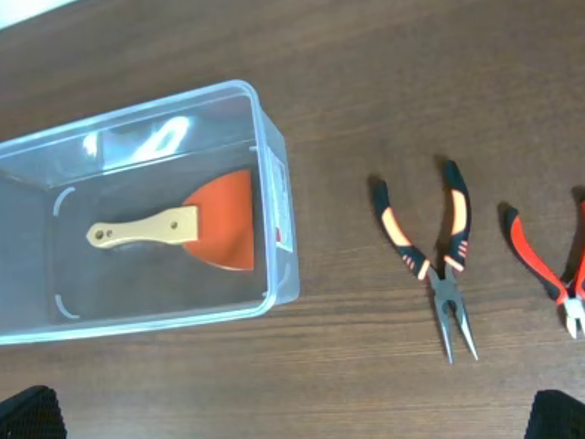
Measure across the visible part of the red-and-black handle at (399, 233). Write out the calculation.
Physical size ~ 9.1 cm
Opposite edges: (373, 185), (423, 277)
Size in pixels = sqrt((423 - 373)**2 + (277 - 185)**2) = 105 px
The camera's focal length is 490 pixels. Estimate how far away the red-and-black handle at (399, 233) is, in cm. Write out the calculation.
Depth = focal length * physical size / size in pixels = 490 * 9.1 / 105 = 42.5 cm
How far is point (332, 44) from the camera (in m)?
0.469
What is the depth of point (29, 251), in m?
0.525
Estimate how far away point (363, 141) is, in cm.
44.6
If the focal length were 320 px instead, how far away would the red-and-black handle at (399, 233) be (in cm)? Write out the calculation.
Depth = focal length * physical size / size in pixels = 320 * 9.1 / 105 = 27.7 cm
